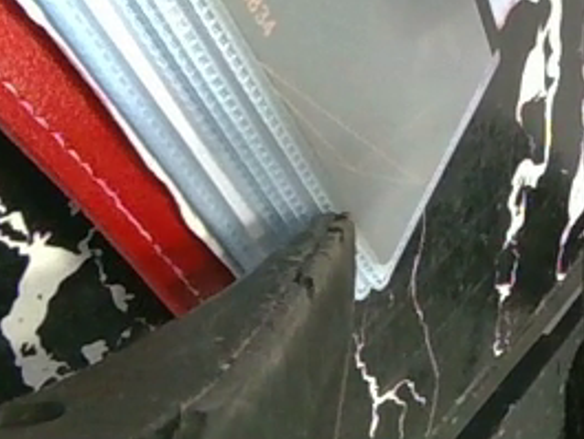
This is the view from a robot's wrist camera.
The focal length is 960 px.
- Is the spot at pixel (311, 43) farther from the camera than the spot at pixel (245, 389), or is it the other way around?
- Looks like the spot at pixel (311, 43).
- Is it the case that the spot at pixel (569, 131) is closer to the camera than the spot at pixel (411, 332)? Write 1 for yes and 0 for no.
- 0
- Along the viewing direction, how far away is the spot at pixel (20, 18)? No need to be exact.
- Maybe 107 mm.
